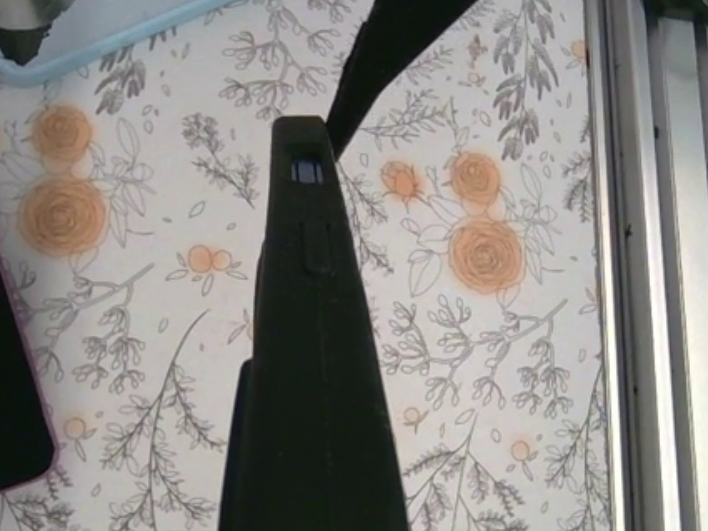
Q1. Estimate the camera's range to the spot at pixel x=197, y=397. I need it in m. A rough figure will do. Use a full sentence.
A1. The range from the camera to the spot at pixel x=197, y=397 is 0.31 m.

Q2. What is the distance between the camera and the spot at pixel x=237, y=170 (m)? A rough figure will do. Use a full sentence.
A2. The distance from the camera to the spot at pixel x=237, y=170 is 0.35 m.

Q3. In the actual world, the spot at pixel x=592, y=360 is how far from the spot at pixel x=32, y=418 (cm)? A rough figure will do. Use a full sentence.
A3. The real-world distance between the spot at pixel x=592, y=360 and the spot at pixel x=32, y=418 is approximately 26 cm.

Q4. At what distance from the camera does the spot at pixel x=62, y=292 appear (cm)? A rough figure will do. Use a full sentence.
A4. In this image, the depth of the spot at pixel x=62, y=292 is roughly 31 cm.

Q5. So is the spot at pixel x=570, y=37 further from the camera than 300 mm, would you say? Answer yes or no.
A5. Yes.

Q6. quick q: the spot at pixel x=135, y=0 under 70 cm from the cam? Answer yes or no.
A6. Yes.

